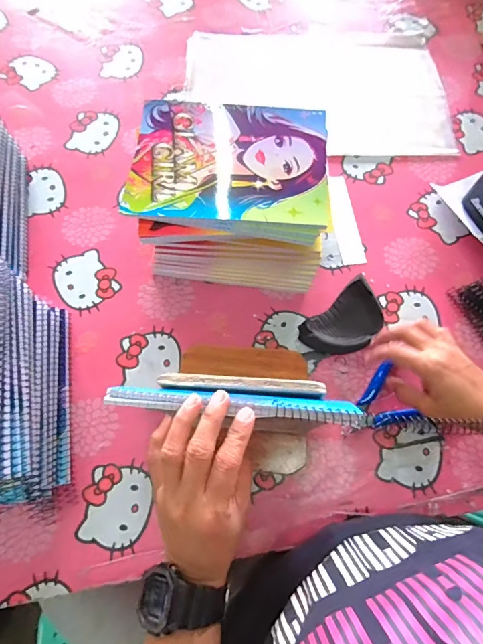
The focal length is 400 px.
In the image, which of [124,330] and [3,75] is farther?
[3,75]

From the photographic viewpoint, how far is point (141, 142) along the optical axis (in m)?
0.423

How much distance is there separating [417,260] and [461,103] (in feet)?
0.989

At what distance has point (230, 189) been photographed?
0.400 meters

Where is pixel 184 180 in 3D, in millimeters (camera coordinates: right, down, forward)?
(-58, -143, 404)

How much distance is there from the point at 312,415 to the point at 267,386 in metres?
0.056

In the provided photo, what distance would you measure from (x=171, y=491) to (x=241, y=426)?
0.216ft

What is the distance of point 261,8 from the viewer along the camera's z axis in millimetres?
698

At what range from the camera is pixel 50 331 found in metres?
0.450

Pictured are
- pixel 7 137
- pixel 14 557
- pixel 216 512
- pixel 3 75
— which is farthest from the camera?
pixel 3 75

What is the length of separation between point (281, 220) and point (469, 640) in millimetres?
325

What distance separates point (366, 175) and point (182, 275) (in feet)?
0.992

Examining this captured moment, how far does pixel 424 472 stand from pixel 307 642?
26.4 centimetres

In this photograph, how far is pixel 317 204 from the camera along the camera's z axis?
397 mm

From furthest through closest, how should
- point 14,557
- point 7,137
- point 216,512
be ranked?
1. point 7,137
2. point 14,557
3. point 216,512

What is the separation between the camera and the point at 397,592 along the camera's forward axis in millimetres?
229

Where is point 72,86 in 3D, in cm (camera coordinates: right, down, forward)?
(-26.6, -37.2, 63.1)

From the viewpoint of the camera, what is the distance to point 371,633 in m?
0.208

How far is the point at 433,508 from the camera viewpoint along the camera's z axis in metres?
0.420

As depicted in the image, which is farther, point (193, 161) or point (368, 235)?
point (368, 235)

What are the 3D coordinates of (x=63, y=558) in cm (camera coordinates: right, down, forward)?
(-17.9, 23.9, 40.4)

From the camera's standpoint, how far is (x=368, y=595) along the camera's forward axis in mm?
237

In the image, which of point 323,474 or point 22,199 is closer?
point 323,474
